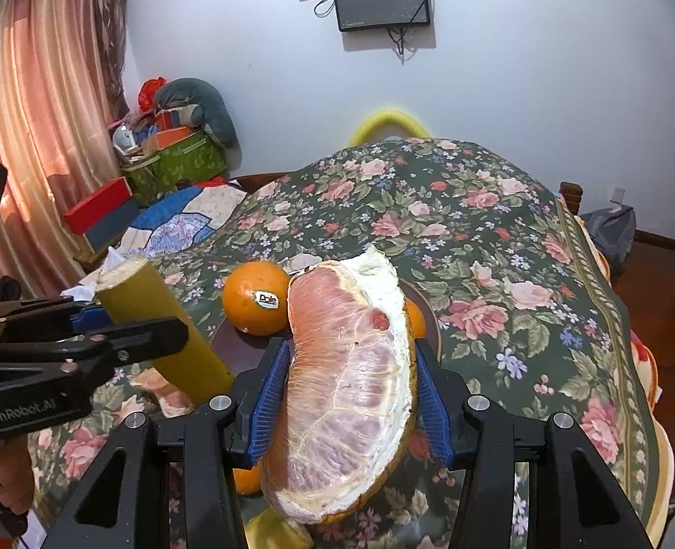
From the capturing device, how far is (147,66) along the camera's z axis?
4.351ft

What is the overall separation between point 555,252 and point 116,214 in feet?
4.196

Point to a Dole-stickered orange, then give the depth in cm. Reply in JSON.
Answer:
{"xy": [254, 299], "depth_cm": 23.1}

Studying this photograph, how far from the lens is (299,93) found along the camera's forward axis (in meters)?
1.280

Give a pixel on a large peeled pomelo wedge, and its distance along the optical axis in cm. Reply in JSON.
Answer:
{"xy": [350, 388], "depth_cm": 9.4}

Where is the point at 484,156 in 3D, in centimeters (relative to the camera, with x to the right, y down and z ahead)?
(29.3, -23.6, 50.8)

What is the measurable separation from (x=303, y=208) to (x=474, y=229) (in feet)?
0.990

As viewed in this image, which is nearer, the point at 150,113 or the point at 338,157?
the point at 338,157

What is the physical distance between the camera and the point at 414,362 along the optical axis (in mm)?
99

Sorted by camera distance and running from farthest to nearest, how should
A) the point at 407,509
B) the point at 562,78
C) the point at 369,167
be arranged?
the point at 562,78 → the point at 369,167 → the point at 407,509

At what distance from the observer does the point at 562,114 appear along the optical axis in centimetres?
90.5

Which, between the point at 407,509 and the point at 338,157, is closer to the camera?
the point at 407,509

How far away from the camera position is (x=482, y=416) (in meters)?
0.066

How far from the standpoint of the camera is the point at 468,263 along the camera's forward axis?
0.301m

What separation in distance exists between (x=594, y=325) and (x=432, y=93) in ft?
4.100

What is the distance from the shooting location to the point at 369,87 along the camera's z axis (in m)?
1.168

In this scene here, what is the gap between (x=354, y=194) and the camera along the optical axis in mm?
503

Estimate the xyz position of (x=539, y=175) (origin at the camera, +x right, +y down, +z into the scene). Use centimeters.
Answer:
(97.8, -48.2, 114.1)

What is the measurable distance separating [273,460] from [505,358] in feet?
0.624
